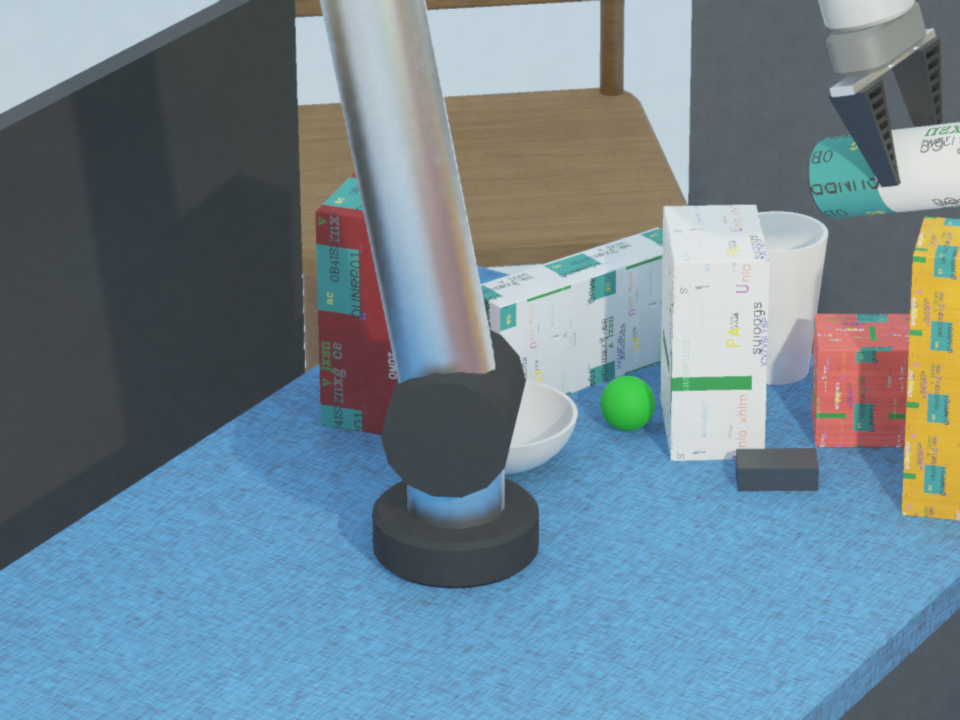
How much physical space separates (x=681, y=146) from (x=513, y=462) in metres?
2.890

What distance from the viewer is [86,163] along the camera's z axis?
10.002 feet

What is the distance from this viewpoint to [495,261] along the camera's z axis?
4318 millimetres

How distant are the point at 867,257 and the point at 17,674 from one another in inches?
41.71

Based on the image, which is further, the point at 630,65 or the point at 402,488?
the point at 630,65

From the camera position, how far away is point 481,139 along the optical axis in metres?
4.564

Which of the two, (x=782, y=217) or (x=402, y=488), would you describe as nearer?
(x=402, y=488)

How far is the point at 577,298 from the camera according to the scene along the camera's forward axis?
2984 millimetres

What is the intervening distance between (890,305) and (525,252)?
0.911 meters

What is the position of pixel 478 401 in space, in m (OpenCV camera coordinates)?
(-0.001, 0.027, 2.693)

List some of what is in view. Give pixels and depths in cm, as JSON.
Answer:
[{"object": "box", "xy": [713, 331], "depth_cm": 287.2}]

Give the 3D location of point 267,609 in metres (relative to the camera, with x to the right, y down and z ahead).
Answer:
(-0.142, 0.166, 2.727)

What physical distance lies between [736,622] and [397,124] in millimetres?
402

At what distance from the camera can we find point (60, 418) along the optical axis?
10.162 feet

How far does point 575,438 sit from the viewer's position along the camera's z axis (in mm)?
2949

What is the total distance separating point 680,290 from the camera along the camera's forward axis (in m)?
2.857

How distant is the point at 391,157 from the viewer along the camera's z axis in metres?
2.640

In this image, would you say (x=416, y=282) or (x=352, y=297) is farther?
(x=352, y=297)
